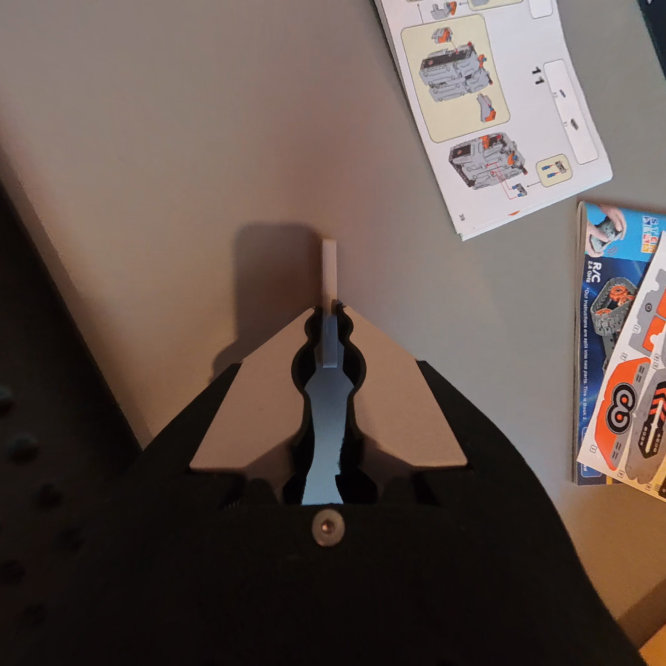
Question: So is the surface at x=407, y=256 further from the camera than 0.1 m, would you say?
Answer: yes

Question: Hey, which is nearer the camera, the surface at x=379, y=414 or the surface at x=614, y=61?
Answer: surface at x=379, y=414

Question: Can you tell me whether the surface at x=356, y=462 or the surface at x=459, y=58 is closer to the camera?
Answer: surface at x=356, y=462

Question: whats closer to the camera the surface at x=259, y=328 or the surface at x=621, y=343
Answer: surface at x=259, y=328

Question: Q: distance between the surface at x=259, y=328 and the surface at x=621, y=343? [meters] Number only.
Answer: 0.237

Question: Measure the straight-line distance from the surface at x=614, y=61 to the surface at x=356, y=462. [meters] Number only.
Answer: 0.319

